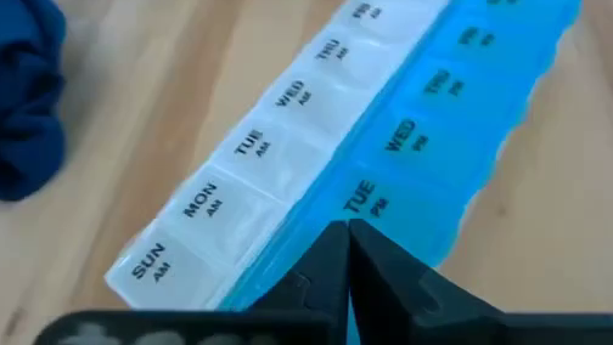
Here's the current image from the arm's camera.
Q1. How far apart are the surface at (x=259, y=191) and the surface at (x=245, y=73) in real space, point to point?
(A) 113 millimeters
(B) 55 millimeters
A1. (A) 113 millimeters

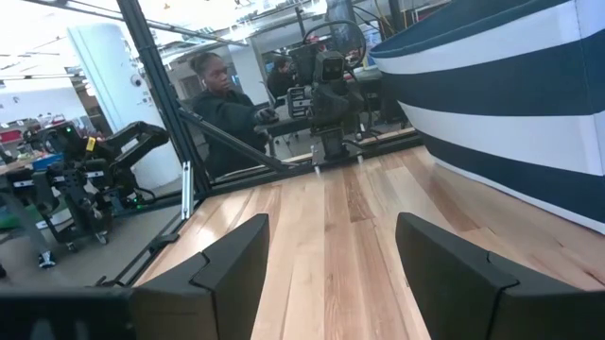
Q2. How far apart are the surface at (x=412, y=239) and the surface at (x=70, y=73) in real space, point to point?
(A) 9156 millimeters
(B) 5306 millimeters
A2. (B) 5306 millimeters

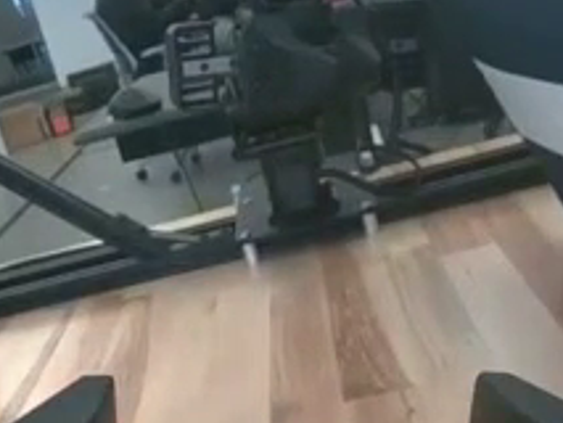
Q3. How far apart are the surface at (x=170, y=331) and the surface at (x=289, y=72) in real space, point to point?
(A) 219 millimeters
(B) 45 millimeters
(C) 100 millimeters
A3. (A) 219 millimeters

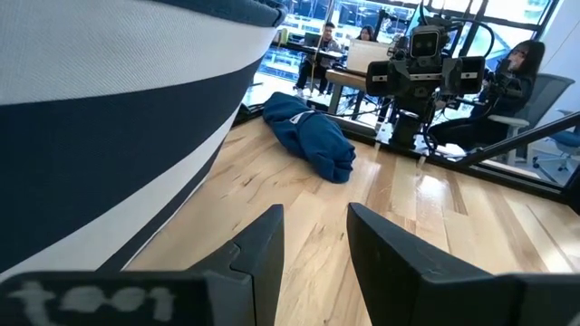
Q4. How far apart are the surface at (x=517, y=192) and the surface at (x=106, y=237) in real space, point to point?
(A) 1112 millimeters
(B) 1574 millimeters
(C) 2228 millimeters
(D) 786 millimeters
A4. (D) 786 millimeters

